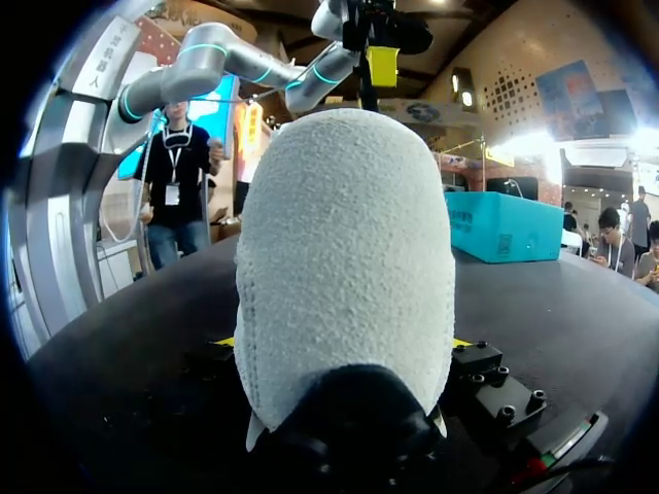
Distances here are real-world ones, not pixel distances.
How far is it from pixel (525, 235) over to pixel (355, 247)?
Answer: About 49.1 cm
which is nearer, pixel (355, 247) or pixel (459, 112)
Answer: Pixel (355, 247)
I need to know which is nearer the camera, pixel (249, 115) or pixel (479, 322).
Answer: Pixel (479, 322)
